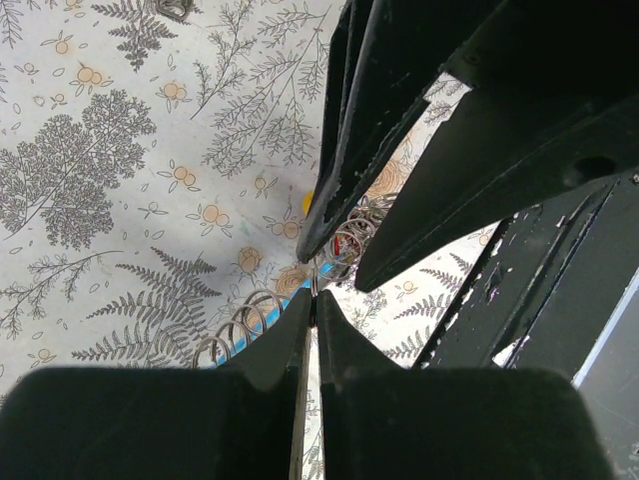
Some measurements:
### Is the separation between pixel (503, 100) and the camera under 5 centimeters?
No

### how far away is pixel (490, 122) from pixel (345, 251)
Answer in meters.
0.202

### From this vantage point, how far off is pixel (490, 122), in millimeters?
96

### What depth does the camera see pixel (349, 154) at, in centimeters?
9.6

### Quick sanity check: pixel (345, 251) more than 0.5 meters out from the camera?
No

